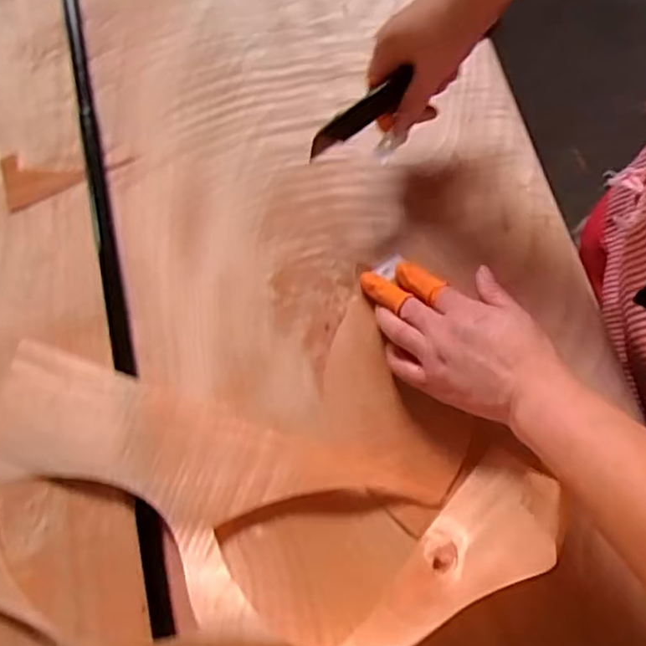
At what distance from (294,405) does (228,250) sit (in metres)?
0.136

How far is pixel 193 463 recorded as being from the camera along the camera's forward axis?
18.78 inches

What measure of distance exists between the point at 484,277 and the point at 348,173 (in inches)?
5.62

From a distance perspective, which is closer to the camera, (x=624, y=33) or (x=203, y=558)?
(x=203, y=558)

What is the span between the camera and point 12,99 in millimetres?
581

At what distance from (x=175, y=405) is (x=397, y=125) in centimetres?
27.0

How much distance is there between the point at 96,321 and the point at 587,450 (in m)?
0.364

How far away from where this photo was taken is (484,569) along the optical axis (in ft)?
1.412

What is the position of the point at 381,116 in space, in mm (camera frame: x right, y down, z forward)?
(44, -156, 489)

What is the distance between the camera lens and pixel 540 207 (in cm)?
52.8

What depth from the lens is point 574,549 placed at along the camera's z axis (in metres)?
0.457

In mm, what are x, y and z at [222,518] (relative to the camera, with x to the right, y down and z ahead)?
(-71, 138, 463)

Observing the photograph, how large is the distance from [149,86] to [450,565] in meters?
0.451

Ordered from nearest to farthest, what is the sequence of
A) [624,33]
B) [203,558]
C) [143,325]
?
[203,558] → [143,325] → [624,33]

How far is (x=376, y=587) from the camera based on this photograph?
1.526 feet

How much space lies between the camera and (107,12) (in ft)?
1.906

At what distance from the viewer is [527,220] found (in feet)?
1.727

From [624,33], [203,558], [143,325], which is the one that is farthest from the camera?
[624,33]

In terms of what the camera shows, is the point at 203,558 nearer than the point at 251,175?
Yes

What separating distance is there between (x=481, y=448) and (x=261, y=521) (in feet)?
0.548

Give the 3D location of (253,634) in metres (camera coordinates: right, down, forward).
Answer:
(-0.044, 0.197, 0.417)

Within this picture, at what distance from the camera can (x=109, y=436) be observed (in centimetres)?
48.5

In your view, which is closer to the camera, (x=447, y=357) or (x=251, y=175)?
(x=447, y=357)
